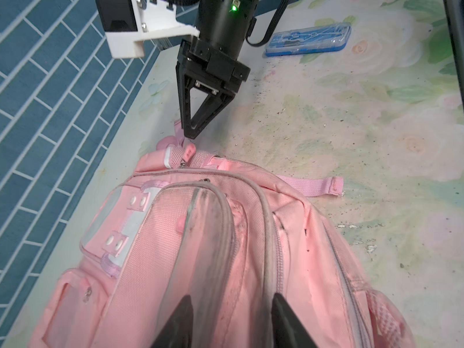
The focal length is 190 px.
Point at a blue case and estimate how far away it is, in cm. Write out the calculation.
Location: (306, 39)
Edges: (266, 48), (350, 35)
Span in the image = sqrt((350 - 266)^2 + (48 - 35)^2) = 85 px
Actual span: about 15.7 cm
Distance = focal length * actual span / span in the image = 190 * 15.7 / 85 = 35.1 cm
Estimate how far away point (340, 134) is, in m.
0.285
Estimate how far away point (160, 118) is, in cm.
51.0
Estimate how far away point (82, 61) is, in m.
0.516
